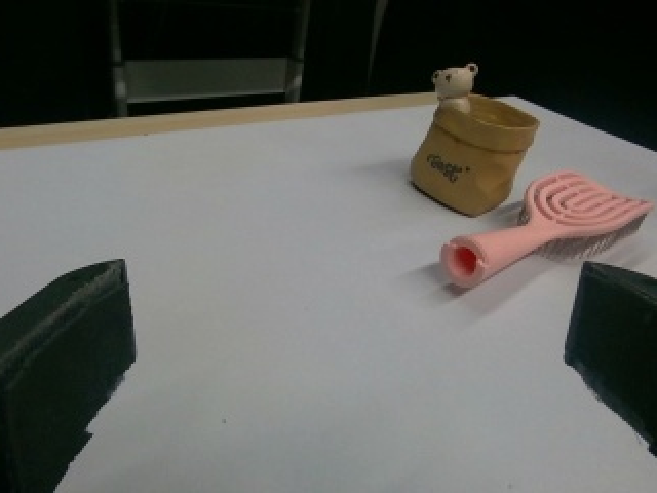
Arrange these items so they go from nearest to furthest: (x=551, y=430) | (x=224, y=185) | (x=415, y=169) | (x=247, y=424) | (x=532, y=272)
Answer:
(x=247, y=424), (x=551, y=430), (x=532, y=272), (x=224, y=185), (x=415, y=169)

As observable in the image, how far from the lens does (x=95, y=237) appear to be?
0.266 m

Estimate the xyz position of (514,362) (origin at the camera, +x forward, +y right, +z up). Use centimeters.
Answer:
(24.3, 10.0, -6.2)

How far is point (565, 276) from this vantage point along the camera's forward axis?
322 millimetres

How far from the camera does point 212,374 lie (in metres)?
0.200

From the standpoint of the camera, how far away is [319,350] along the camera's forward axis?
225 millimetres

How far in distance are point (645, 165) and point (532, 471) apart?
521 millimetres

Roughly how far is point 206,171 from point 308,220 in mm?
101

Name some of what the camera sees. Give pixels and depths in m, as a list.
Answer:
- small tan bag (475, 153): 0.340 m
- pink hairbrush (547, 224): 0.323 m

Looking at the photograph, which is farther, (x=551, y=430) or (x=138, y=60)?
(x=138, y=60)

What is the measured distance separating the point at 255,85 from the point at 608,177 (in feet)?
5.453

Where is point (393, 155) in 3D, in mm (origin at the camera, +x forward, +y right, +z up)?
(452, 65, 92)

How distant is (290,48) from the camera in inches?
75.39

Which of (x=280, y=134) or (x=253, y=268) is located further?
(x=280, y=134)

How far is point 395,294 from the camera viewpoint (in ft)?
0.894

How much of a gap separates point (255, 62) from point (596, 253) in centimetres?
176.0

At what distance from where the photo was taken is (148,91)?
1.634 metres

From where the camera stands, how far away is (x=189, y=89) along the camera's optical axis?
173.5cm
